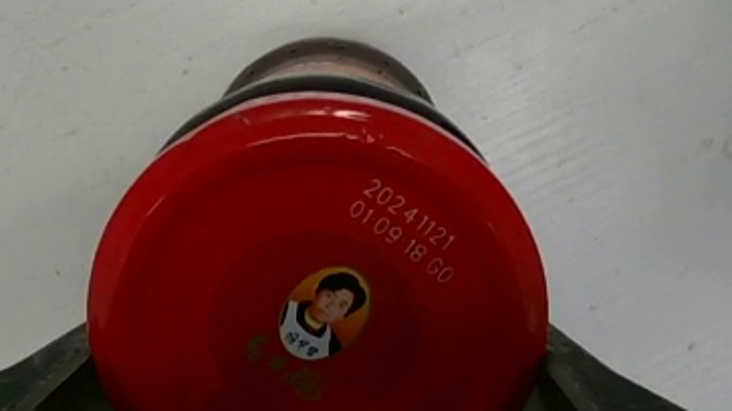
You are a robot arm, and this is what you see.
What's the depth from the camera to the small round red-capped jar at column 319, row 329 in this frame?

Around 111 millimeters.

